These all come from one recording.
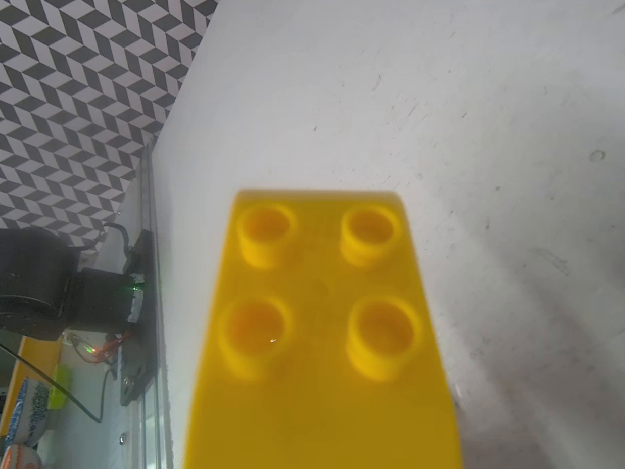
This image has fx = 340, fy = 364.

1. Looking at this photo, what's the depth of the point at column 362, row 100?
0.173 metres
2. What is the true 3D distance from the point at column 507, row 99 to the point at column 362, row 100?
0.068 metres
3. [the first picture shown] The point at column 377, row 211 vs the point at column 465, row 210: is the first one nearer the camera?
yes
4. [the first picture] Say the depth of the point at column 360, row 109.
0.173 metres
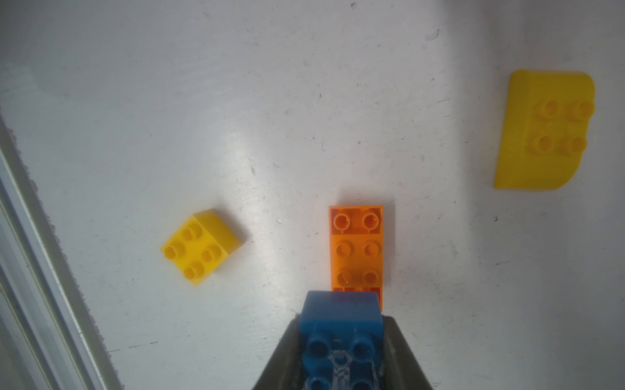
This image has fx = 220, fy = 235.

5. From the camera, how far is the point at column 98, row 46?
0.135 metres
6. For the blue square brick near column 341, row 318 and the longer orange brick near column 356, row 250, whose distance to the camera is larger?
the longer orange brick
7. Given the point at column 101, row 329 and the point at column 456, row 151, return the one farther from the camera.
the point at column 101, row 329
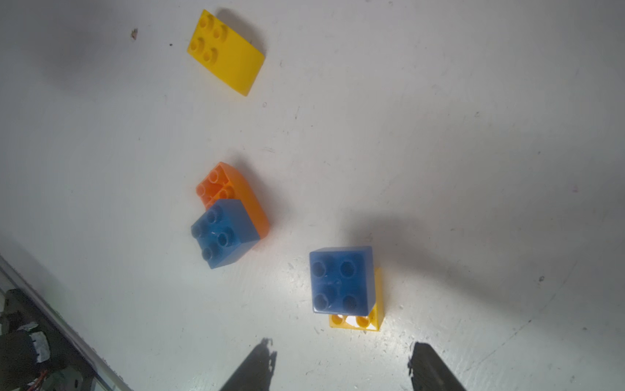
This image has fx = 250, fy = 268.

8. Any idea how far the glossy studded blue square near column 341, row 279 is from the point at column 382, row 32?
0.137 metres
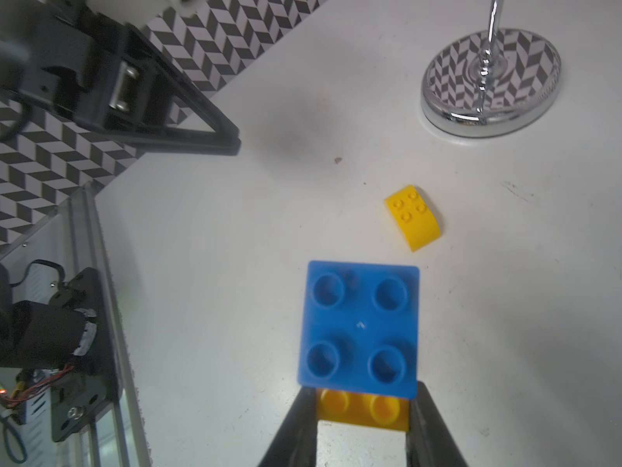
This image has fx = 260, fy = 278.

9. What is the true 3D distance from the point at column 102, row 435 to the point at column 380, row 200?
0.351 metres
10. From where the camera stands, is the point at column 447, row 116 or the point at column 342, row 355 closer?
the point at column 342, row 355
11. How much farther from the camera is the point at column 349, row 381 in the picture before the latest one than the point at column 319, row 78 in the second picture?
0.022 metres
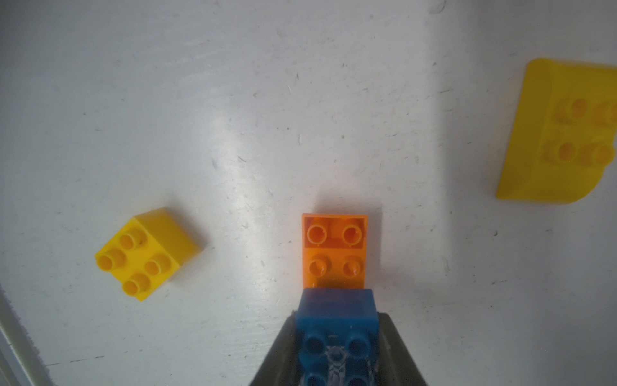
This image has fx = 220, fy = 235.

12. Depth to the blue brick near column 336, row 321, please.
0.079 metres
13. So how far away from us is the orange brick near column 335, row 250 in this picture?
0.103 metres
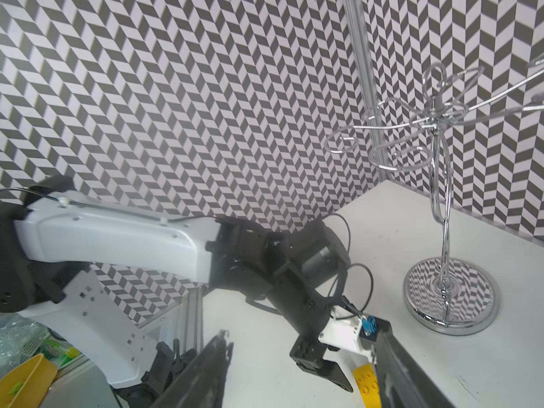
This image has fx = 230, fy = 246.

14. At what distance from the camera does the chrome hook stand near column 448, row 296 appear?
0.368 metres
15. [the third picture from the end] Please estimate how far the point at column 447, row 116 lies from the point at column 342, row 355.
0.284 metres
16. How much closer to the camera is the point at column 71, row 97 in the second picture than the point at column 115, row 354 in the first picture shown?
0.209 metres
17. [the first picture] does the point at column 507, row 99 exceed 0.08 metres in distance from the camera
yes
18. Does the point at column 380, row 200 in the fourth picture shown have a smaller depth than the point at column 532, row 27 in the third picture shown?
no
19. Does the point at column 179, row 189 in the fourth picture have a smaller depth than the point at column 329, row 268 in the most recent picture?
no
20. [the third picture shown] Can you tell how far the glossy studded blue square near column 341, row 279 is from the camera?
0.117 metres
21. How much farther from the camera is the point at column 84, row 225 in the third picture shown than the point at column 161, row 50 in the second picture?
0.138 metres
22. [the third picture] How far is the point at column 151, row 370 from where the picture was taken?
0.230 metres
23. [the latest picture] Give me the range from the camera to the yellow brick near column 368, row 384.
0.331 metres
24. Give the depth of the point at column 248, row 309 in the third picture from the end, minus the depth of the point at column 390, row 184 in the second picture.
0.131 metres
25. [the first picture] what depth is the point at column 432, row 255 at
0.128 metres
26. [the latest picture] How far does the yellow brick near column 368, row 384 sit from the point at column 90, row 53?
0.725 metres
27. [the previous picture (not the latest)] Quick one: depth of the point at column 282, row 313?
0.133 metres
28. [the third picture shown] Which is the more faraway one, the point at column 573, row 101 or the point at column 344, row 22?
the point at column 344, row 22
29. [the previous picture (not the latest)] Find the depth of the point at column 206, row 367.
0.141 metres
